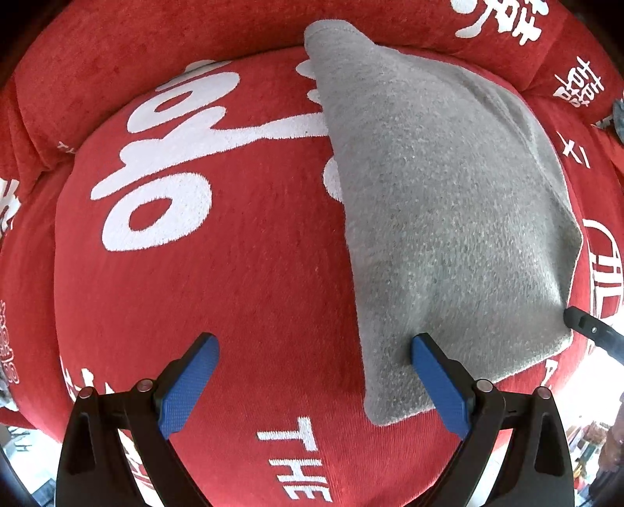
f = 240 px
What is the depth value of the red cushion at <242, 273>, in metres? 0.150
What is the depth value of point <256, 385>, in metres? 0.140
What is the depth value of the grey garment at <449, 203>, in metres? 0.112
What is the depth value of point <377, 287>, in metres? 0.118
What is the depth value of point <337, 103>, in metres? 0.136
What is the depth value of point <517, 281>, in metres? 0.104
